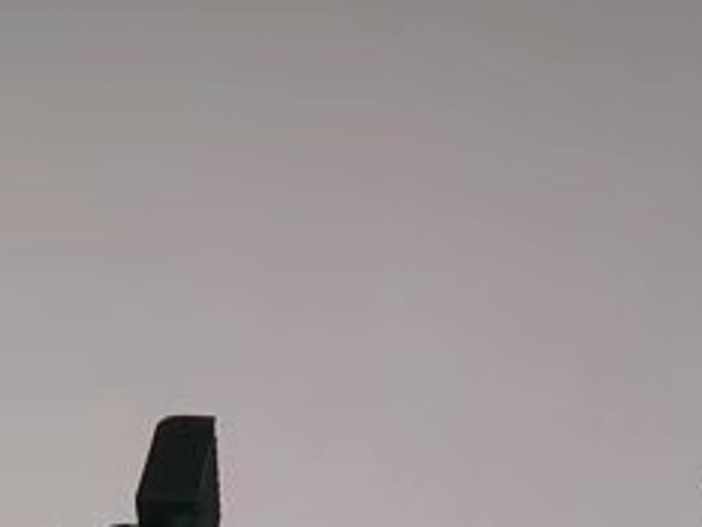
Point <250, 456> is 0.0cm above the table.
